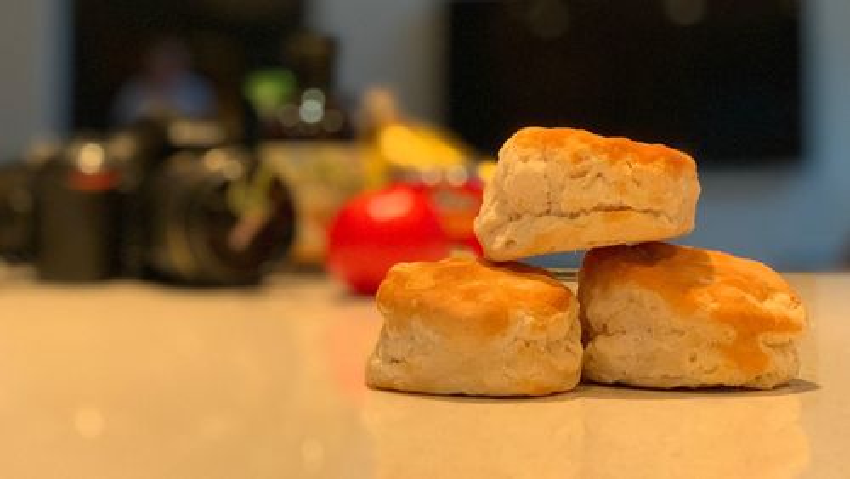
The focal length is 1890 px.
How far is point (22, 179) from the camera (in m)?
1.148
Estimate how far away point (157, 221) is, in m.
1.089
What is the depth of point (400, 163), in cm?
113.3
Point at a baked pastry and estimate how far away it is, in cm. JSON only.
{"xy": [583, 194], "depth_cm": 62.0}
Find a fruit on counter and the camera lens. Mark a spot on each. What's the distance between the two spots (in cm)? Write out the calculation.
Fruit on counter: pixel (385, 235), depth: about 97.8 cm
Camera lens: pixel (218, 218), depth: about 106.7 cm
Offset across the image: about 9.6 cm
Depth offset = 106.7 - 97.8 = 8.9 cm
Total distance = sqrt(offset across the image^2 + depth offset^2) = sqrt(9.6^2 + 8.9^2) = 13.1 cm
